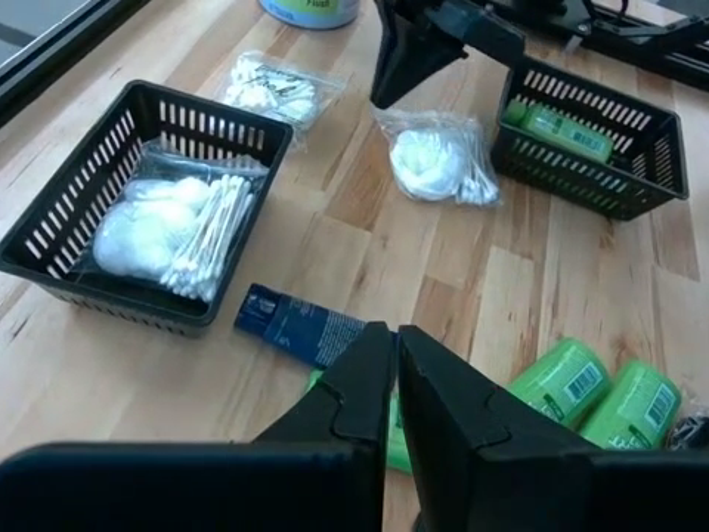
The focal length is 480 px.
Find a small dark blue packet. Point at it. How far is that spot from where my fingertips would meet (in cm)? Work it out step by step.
Where the fingertips would meet: at (393, 354), depth: about 11.0 cm
Small dark blue packet: at (302, 327), depth: about 27.8 cm
Forward = object depth - fingertip depth = 27.8 - 11.0 = 16.8 cm
Right of the fingertips: about -3.7 cm
Down from the fingertips: about 1.4 cm
Total distance = sqrt(forward^2 + right^2 + down^2) = sqrt(16.8^2 + (-3.7)^2 + 1.4^2) = 17.3 cm
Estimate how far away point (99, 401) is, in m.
0.256
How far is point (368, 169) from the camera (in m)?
0.388
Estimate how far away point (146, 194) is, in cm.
30.6
